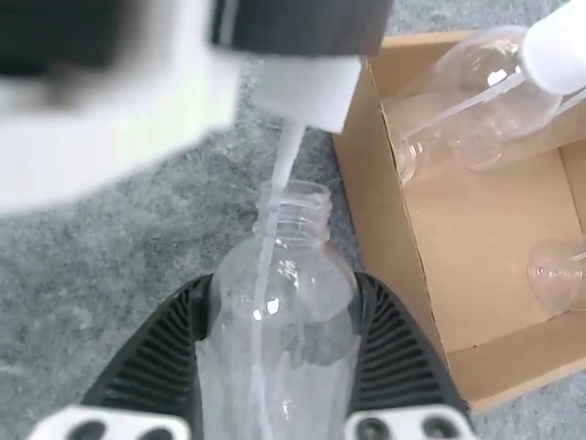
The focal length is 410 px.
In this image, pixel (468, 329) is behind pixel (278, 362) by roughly 4.2 inches.
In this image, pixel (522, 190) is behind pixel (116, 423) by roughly 6.8 inches.
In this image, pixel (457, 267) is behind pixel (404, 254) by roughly 2.2 inches.
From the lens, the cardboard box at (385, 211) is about 6.9 inches away.
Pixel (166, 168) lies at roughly 7.4 inches from the camera.
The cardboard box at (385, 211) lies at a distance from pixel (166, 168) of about 3.9 inches.
